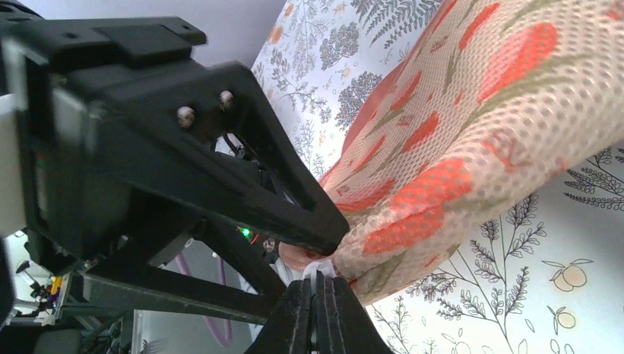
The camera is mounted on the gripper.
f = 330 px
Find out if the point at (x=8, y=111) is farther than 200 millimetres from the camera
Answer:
No
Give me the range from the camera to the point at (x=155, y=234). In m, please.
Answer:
0.141 metres
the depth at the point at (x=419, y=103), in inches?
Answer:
5.9 inches
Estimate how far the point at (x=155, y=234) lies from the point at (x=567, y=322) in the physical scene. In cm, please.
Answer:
19.0 centimetres
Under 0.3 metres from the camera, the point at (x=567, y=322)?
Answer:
Yes
